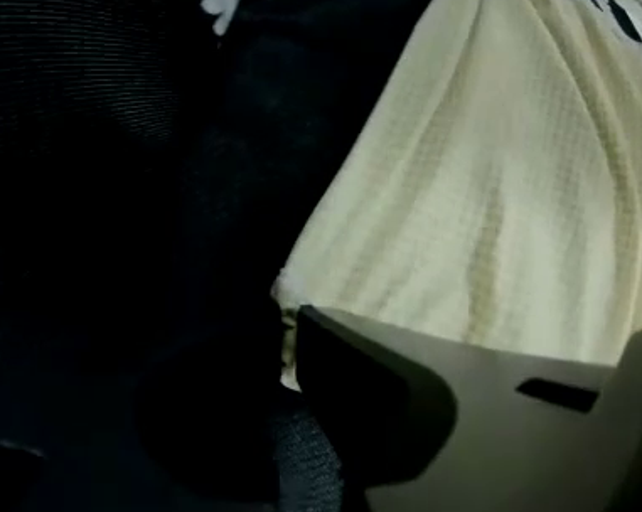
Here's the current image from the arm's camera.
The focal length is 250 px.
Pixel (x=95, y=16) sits 1.8 inches from the camera.
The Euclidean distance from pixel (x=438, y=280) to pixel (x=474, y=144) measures 3.0 inches.
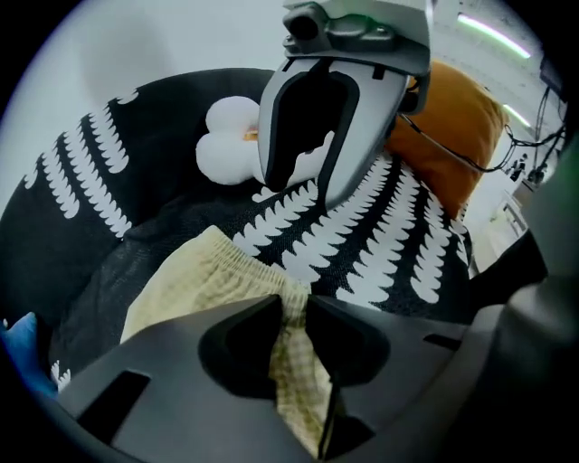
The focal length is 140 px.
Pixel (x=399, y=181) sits 8.2 inches from the camera.
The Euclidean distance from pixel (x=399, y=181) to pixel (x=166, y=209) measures 17.4 inches.
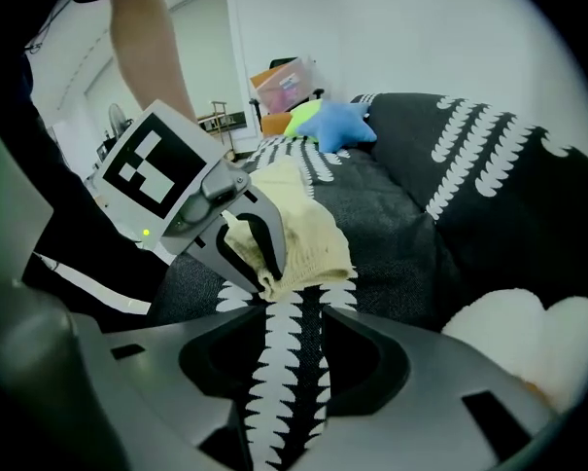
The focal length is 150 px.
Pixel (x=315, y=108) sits 24.7 inches from the camera.
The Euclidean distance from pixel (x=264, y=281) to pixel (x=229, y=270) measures 1.8 inches.
